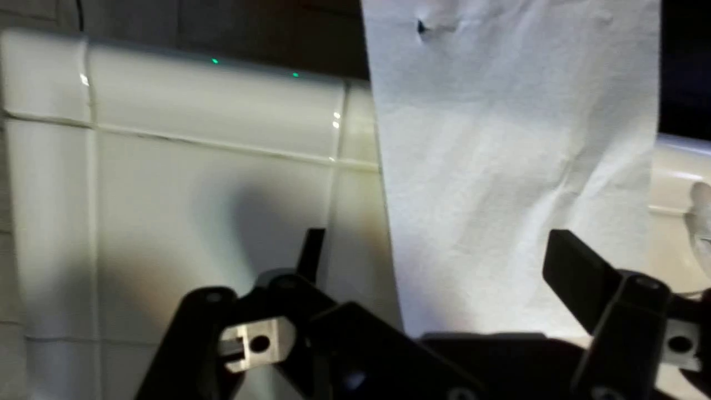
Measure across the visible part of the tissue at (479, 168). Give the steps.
Real size ≈ 18.7 cm
Edges: (382, 168), (650, 168)
Apparent size = 650 − 382 = 268 px
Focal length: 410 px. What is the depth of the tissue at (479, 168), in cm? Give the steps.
Depth = focal length × real size / apparent size = 410 × 18.7 / 268 = 28.6 cm
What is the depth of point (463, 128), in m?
0.268
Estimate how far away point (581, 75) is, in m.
0.265
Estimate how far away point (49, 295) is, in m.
0.287
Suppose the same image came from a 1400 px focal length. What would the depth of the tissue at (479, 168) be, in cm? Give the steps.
Depth = focal length × real size / apparent size = 1400 × 18.7 / 268 = 97.7 cm
